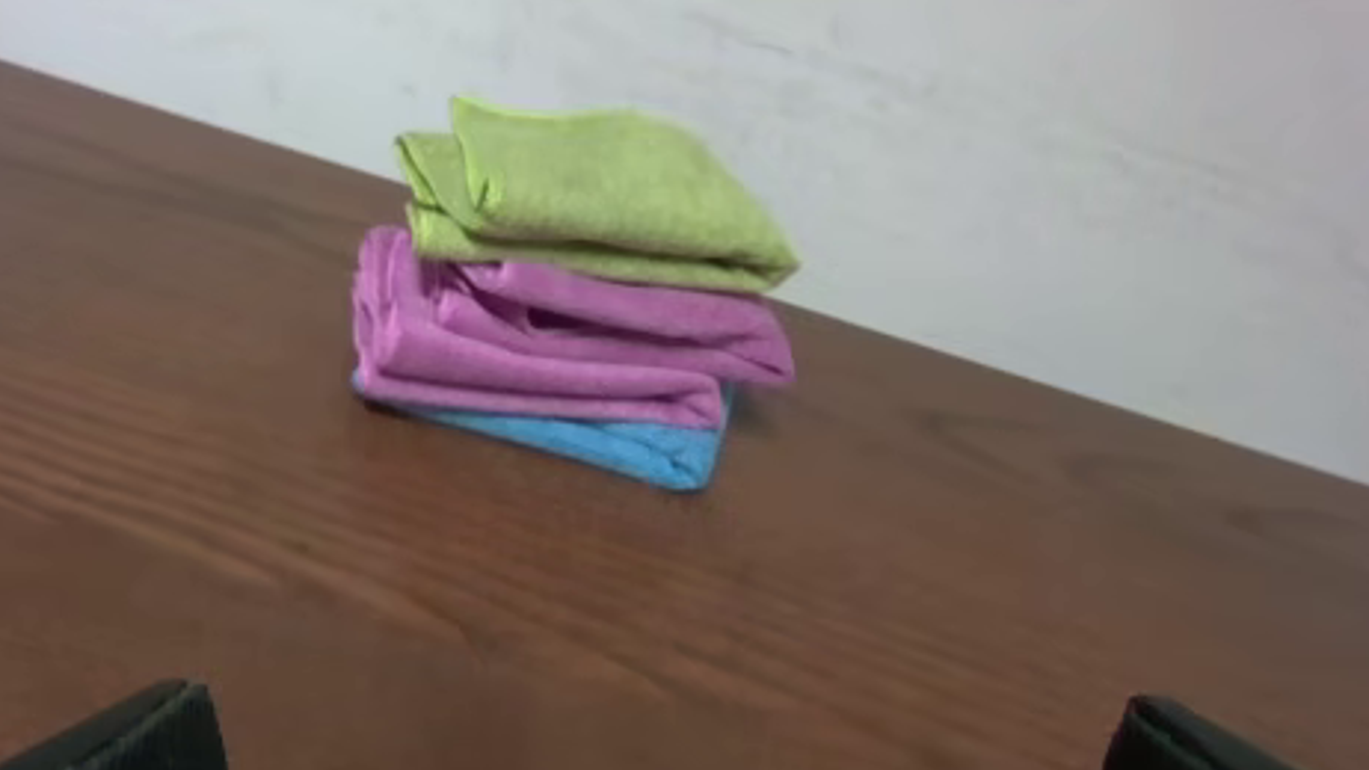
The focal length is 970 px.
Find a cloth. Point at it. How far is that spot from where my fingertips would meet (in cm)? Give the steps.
Where the fingertips would meet: pixel (648, 736), depth ≈ 9.5 cm
Cloth: pixel (585, 191), depth ≈ 38.6 cm
Forward = object depth - fingertip depth = 38.6 - 9.5 = 29.1 cm
Right of the fingertips ≈ -2.8 cm
Down from the fingertips ≈ -11.6 cm
Distance = √(forward² + right² + down²) = √(29.1² + (-2.8)² + (-11.6)²) = 31.5 cm
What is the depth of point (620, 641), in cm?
33.2
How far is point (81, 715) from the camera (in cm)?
25.1
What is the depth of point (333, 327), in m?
0.444
